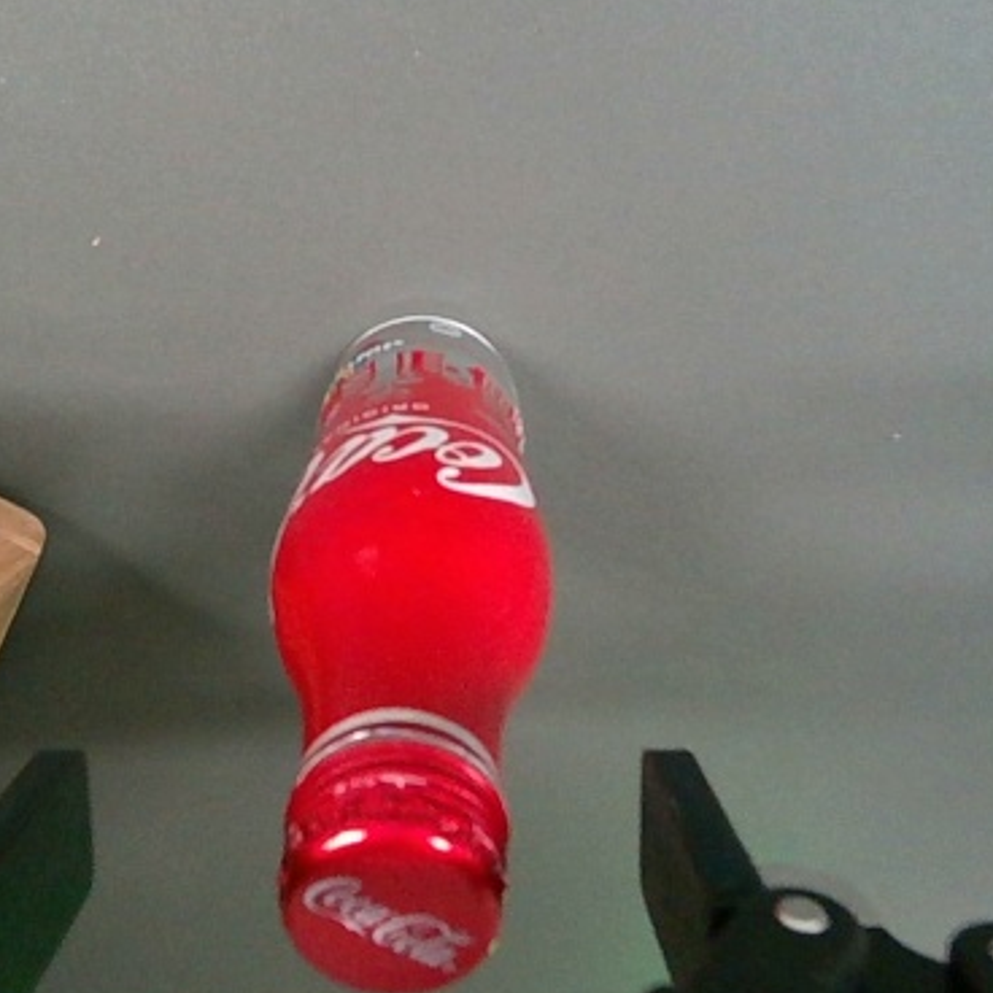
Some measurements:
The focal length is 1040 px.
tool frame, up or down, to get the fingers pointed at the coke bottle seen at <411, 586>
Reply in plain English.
In the tool frame, the vertical direction toward the coke bottle seen at <411, 586> is up.
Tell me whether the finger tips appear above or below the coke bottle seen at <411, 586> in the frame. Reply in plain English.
In the frame, the finger tips are below the coke bottle seen at <411, 586>.
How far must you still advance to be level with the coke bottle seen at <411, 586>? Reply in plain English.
Only counting the approach direction, the coke bottle seen at <411, 586> is forward of the fingertip plane by 1.2 cm.
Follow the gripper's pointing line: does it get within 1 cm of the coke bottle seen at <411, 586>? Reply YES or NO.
NO.
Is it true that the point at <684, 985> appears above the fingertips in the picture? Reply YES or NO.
NO.
